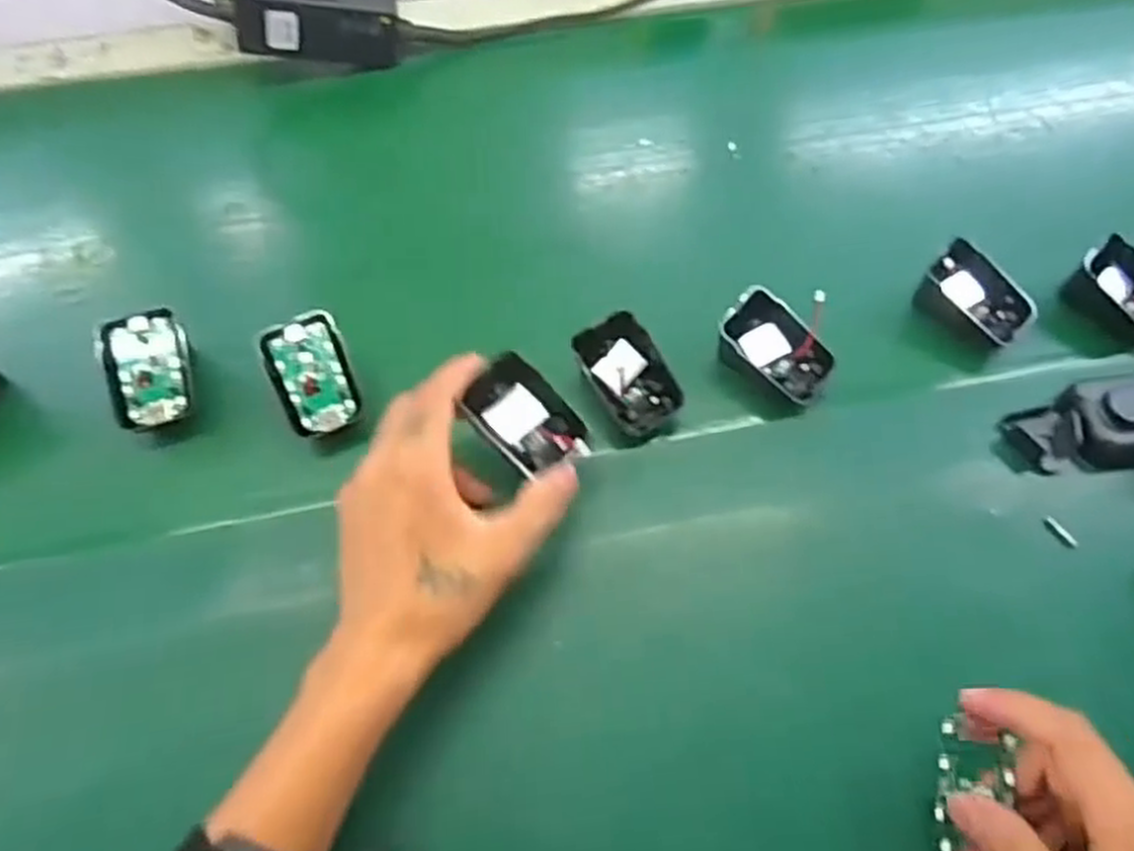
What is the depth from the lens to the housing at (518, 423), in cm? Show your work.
Opposite edges: (488, 362), (577, 460)
Actual size across the view ≈ 7.0 cm
Size in the image = sqrt((577 - 488)^2 + (460 - 362)^2) = 132 px
Focal length ≈ 790 px
Depth = focal length * actual size / size in the image = 790 * 7.0 / 132 = 41.9 cm
